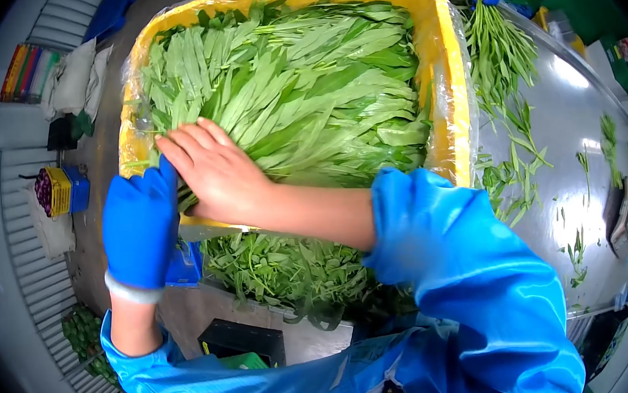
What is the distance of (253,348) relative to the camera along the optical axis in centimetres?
155.9

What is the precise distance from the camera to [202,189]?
0.239m

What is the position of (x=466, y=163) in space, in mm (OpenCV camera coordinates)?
(198, -46, 259)

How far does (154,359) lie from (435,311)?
1.148 feet

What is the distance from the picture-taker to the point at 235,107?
0.285 meters

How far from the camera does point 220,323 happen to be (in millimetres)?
1589

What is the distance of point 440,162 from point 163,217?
32.3cm

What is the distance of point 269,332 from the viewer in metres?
1.535

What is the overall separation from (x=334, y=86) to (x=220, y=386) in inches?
18.52

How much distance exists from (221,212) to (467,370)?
12.24 inches

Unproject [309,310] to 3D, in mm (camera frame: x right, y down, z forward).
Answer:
(-11, 299, 573)

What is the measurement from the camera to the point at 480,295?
0.510ft

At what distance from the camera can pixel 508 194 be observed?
0.500 m

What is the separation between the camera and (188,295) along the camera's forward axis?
1635mm

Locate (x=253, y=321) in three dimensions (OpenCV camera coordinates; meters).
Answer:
(-0.482, 0.978, 1.631)

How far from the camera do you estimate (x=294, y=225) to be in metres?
0.248
